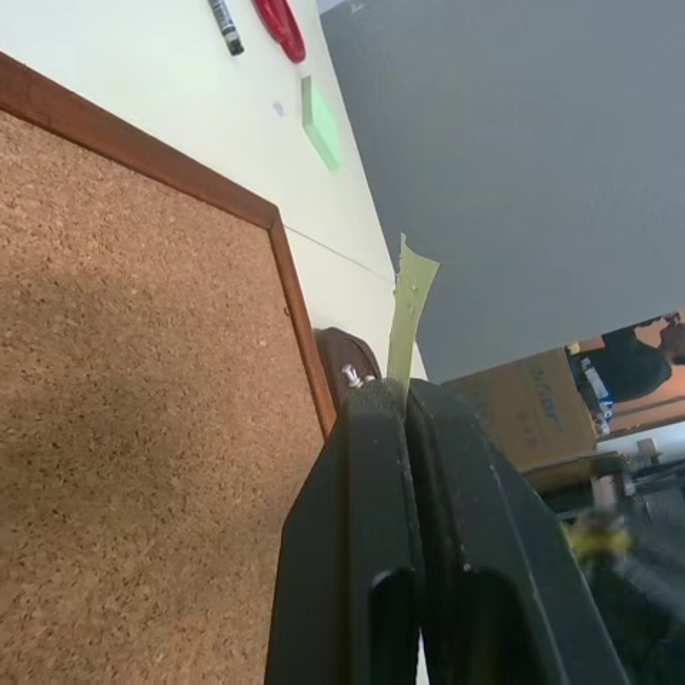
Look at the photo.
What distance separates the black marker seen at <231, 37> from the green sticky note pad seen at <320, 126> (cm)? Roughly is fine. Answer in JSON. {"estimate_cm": 14}
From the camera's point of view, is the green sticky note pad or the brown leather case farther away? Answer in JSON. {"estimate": "green sticky note pad"}
